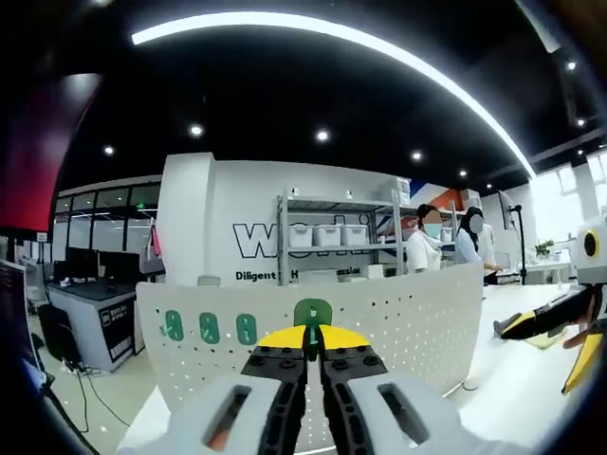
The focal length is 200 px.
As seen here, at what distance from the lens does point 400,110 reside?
6.978 feet

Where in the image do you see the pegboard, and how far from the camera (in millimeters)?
(390, 324), 277 millimeters

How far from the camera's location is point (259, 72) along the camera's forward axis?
158.9cm

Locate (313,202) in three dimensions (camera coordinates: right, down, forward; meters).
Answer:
(0.055, -0.348, 2.333)

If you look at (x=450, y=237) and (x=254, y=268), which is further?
(x=450, y=237)

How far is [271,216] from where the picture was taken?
2.701m

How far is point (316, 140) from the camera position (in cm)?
277.3

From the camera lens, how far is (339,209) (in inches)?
109.36

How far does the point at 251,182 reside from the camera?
2.684 meters

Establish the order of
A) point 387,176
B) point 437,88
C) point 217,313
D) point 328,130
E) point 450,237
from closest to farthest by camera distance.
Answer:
point 217,313 → point 437,88 → point 328,130 → point 450,237 → point 387,176

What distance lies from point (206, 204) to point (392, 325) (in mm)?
2482

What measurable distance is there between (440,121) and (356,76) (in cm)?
153.2

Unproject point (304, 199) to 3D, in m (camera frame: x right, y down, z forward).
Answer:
(-0.043, -0.365, 2.227)

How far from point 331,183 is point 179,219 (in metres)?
2.230

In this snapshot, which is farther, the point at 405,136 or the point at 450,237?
the point at 450,237

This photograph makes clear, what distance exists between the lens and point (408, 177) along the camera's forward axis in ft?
12.154

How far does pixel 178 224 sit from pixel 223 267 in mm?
813

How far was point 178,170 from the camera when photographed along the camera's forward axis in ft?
7.108
